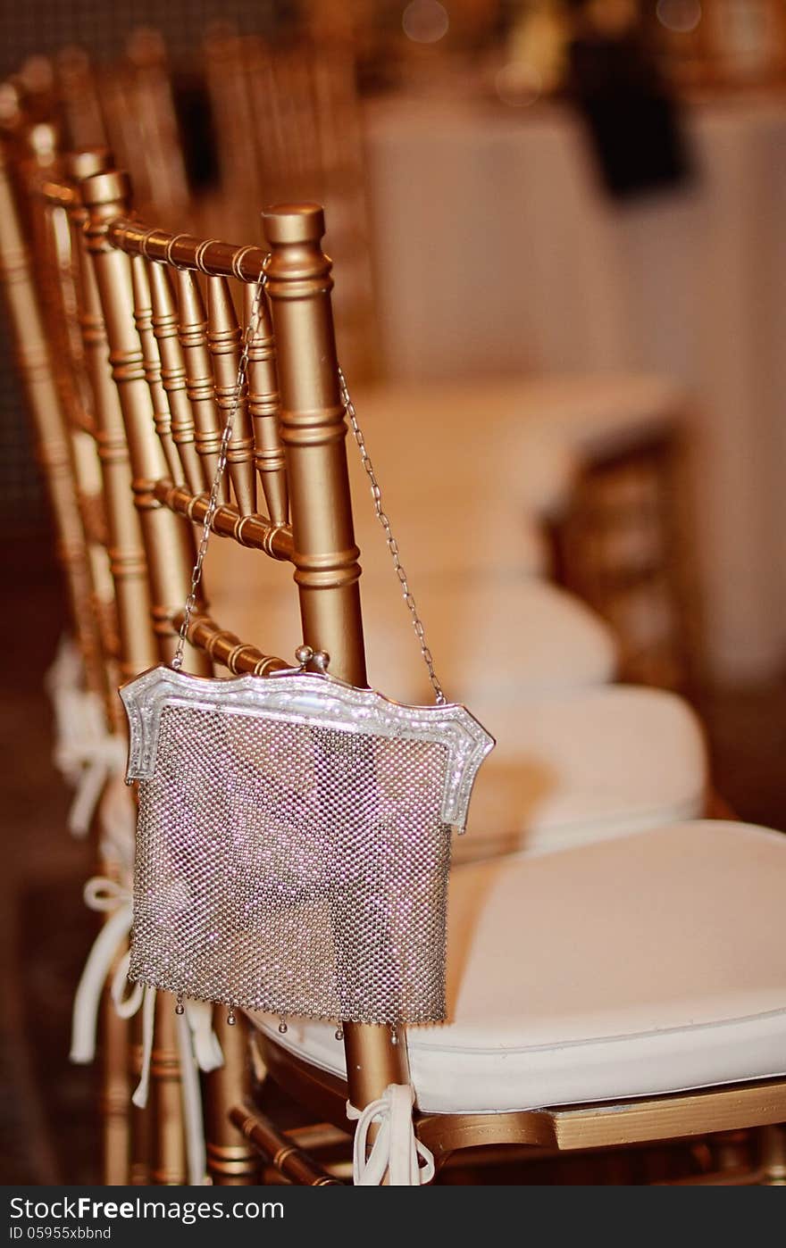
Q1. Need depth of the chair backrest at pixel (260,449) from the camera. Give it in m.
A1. Around 1.253 m.

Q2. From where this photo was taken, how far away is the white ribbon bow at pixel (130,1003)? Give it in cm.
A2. 151.3 cm from the camera.

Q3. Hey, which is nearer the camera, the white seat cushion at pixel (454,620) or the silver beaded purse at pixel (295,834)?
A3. The nearer one is the silver beaded purse.

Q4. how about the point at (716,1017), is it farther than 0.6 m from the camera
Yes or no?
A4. Yes.

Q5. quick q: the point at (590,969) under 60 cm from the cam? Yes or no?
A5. No.

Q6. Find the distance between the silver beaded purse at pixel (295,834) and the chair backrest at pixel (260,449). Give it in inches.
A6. Around 7.9 in.

